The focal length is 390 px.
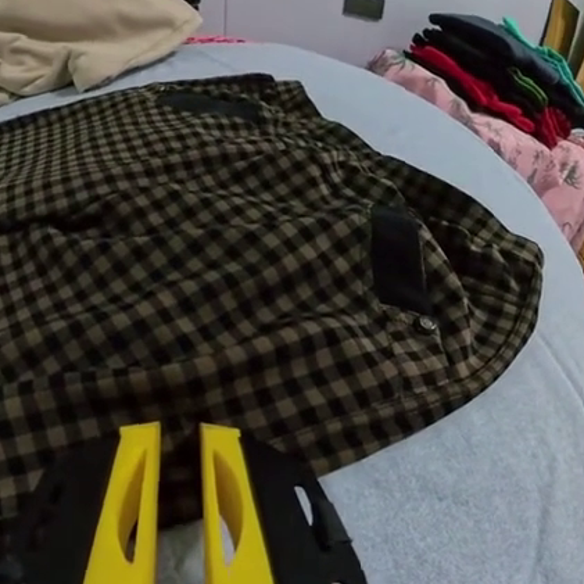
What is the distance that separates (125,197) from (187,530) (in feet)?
0.908

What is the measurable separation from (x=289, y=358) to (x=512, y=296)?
0.771 feet

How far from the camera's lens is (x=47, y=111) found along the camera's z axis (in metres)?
0.486

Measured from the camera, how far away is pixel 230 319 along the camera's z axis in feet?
0.876

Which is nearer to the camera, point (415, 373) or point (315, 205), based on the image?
point (415, 373)

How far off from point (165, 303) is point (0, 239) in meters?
0.184

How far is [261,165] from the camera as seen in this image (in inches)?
15.37

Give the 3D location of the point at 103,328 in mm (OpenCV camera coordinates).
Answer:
(-118, 18, 227)

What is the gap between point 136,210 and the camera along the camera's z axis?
1.059 feet

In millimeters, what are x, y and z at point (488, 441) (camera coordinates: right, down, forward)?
(149, 94, 257)

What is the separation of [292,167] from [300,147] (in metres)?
0.031

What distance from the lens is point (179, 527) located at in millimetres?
166

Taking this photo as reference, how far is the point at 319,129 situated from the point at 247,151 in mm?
156

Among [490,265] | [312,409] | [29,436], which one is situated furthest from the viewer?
[490,265]

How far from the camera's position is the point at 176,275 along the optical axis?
0.283 m

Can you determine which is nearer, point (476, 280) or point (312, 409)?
point (312, 409)

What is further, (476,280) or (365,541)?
(476,280)

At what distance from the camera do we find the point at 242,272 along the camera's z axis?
27.8cm

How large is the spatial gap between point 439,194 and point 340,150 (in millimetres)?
117

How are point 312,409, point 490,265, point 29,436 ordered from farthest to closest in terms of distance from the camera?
1. point 490,265
2. point 312,409
3. point 29,436

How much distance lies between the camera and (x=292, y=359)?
23.9 cm

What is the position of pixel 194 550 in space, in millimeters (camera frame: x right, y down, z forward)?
(-45, 128, 160)

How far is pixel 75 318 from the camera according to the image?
0.755 feet
